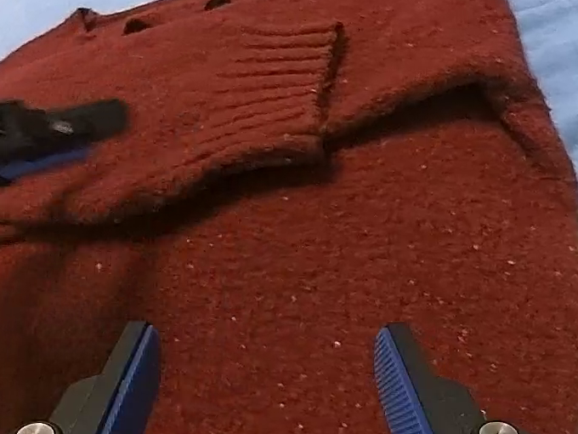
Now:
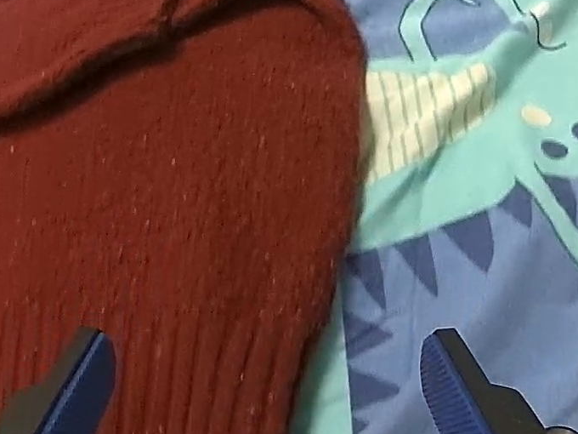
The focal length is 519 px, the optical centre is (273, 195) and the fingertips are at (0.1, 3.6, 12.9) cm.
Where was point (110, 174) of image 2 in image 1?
[243, 341]
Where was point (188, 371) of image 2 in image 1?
out of view
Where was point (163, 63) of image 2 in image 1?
[314, 184]
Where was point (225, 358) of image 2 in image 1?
out of view
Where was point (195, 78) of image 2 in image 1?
[363, 217]
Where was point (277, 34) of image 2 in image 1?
[474, 165]
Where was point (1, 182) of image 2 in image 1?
[86, 312]
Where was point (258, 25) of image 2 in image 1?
[447, 147]
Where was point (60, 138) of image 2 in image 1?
[170, 269]
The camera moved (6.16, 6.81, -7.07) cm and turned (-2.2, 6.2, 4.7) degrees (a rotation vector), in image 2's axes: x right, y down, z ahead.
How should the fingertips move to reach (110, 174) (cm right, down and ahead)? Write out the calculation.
In image 1: (243, 341)
Lens distortion: small
With the camera's turn undone = (243, 341) rotated by (2.2, -6.2, -4.7) degrees = (198, 325)
Parallax in y = 325 - 174 = 151 px
Pixels from centre = 325 - 195 = 130 px
Depth = (focal length × move down - pixels from centre × move ahead) / parallax = (519 × 6.81 - 130 × (-7.07)) / 151 = (3534.39 - (-919.1)) / 151 = 4453.49 / 151 = 29.5 cm
Right of the camera ≈ -9.6 cm
Down from the camera ≈ -1.3 cm
Offset = (right, down, depth) - fingertips = (-9.6, -1.3, 29.5) - (0.1, 3.6, 12.9) = (-9.7, -4.9, 16.6) cm
Would closing now pinch that exact spot? no
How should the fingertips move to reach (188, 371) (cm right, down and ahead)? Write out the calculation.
In image 1: out of view, so can't triangulate
Depth by eye ≈ 21.3 cm
Right of the camera ≈ -3.6 cm
Down from the camera ≈ 7.6 cm
Offset = (right, down, depth) - fingertips = (-3.6, 7.6, 21.3) - (0.1, 3.6, 12.9) = (-3.7, 4.0, 8.4) cm
Would closing now pinch that exact spot? no
